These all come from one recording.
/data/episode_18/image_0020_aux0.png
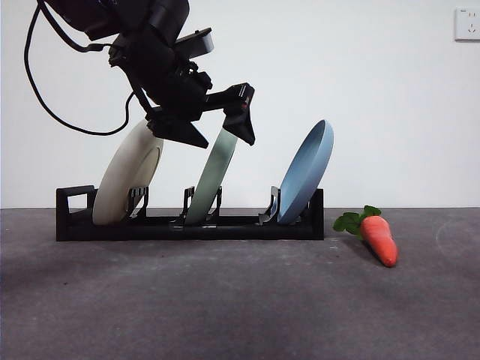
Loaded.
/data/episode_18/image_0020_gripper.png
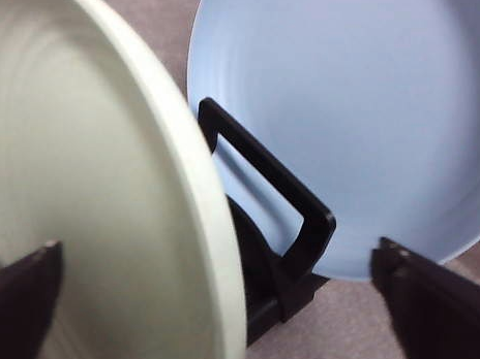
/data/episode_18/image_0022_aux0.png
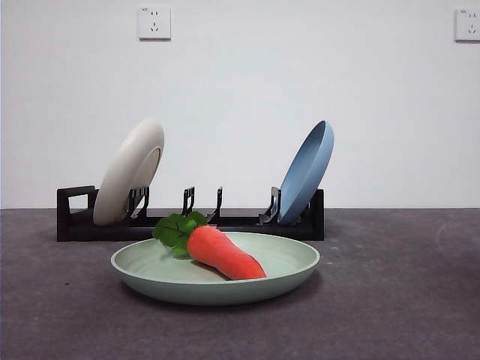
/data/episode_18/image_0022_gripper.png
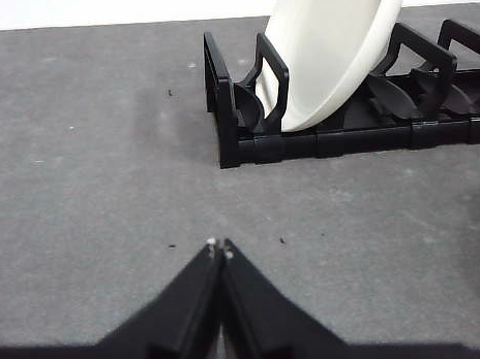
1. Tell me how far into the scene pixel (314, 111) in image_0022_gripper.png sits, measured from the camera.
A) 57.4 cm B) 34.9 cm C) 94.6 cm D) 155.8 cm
B
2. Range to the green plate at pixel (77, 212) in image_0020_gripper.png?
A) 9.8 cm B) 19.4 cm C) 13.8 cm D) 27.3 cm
B
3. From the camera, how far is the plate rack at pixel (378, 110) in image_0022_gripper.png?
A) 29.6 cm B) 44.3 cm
B
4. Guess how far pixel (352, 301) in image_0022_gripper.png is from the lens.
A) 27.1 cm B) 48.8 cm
A
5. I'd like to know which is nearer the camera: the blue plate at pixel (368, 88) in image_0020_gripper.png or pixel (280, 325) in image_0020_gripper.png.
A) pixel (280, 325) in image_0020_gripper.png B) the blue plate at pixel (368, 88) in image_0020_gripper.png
B
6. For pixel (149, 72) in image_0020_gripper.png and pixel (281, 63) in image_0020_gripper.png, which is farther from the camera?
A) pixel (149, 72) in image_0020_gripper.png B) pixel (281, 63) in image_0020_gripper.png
B
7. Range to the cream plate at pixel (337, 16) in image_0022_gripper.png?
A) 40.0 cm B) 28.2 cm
A
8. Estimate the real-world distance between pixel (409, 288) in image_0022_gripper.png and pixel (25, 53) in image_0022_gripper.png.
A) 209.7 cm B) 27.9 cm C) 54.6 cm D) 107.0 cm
C
